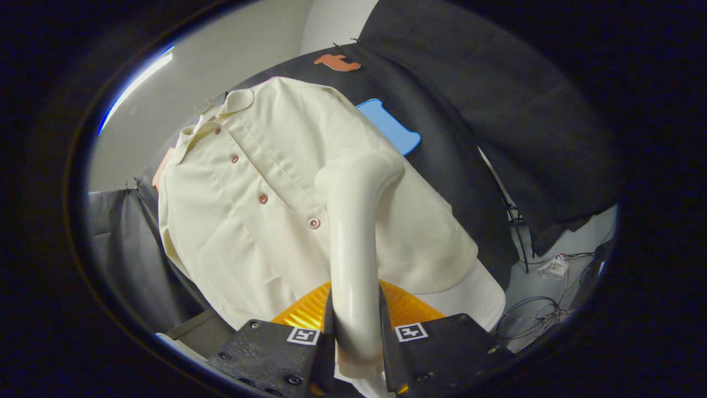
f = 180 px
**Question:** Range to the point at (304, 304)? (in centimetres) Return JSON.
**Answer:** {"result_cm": 9.8}

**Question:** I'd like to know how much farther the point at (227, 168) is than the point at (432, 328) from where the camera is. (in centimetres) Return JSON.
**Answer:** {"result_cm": 15.9}

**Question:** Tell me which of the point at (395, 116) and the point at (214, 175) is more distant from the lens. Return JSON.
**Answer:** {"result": "point at (395, 116)"}

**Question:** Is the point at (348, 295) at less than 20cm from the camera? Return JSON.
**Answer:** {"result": true}

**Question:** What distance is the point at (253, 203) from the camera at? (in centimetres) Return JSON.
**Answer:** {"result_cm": 20.9}

